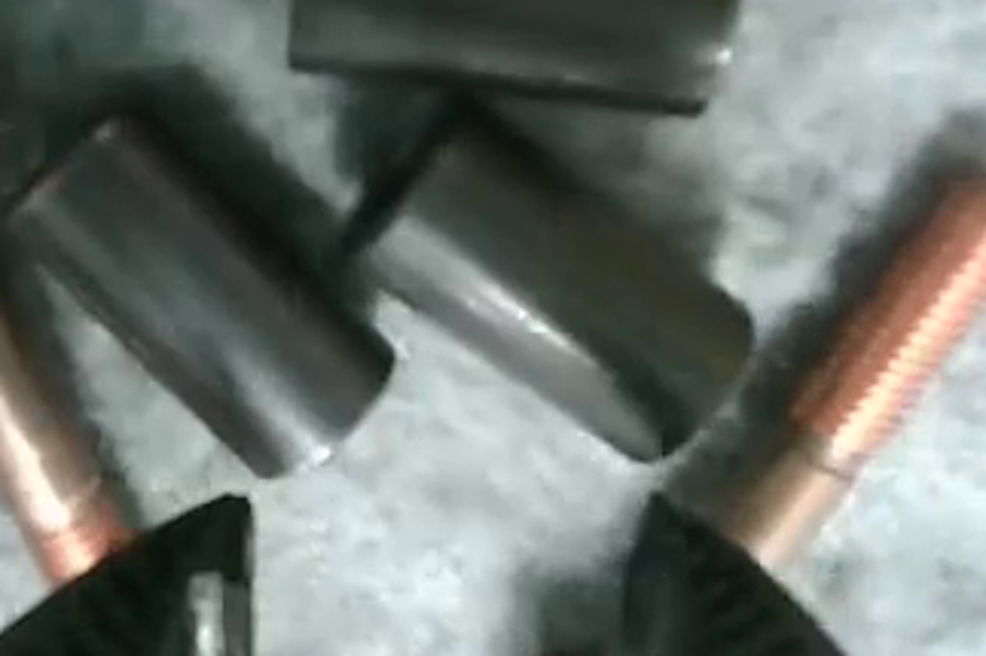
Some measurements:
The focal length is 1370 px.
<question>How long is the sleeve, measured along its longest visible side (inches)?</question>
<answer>Best guess, 1.3 inches.</answer>
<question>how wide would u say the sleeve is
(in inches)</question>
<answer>Approximately 0.6 inches.</answer>
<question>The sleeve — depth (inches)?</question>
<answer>4.6 inches or so.</answer>
